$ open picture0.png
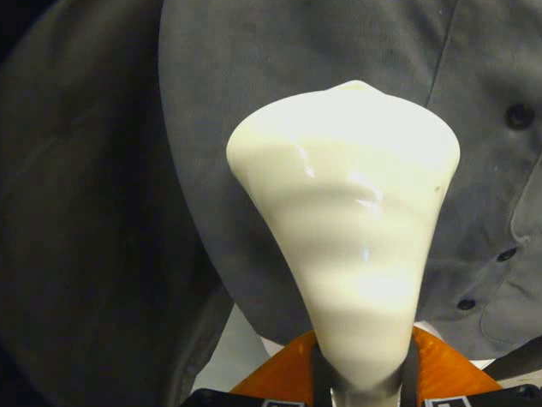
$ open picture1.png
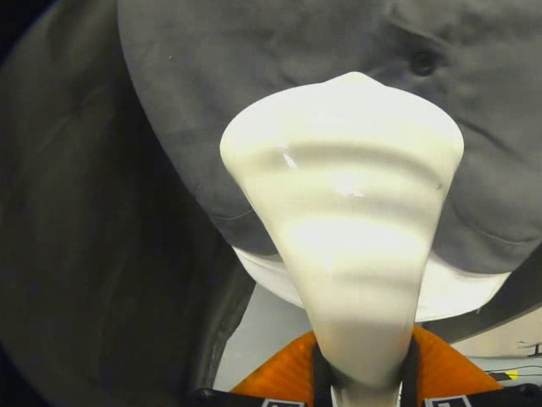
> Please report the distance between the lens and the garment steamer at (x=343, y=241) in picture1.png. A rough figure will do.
I'd estimate 11 centimeters.
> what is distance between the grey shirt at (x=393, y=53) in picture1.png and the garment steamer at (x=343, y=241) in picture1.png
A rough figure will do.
It's about 11 centimeters.
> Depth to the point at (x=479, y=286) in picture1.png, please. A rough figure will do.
Estimated at 20 centimeters.
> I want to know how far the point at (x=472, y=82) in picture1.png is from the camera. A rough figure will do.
The point at (x=472, y=82) in picture1.png sits about 11 centimeters away.
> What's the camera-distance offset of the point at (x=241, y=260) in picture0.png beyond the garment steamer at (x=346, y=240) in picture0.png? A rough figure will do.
Something like 10 centimeters.
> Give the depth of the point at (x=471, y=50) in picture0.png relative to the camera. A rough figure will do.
It's about 8 centimeters away.
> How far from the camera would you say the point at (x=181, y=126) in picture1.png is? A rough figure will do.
It's about 19 centimeters away.
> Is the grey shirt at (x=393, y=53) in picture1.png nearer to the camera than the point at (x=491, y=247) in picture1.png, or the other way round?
The grey shirt at (x=393, y=53) in picture1.png is the nearer one.
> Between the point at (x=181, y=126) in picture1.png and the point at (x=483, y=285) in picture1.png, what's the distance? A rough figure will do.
Roughly 31 centimeters in a straight line.
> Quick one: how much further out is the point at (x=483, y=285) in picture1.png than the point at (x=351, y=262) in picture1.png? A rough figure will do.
Estimated 9 centimeters.
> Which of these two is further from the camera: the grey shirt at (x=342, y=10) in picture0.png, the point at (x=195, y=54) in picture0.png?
That would be the point at (x=195, y=54) in picture0.png.
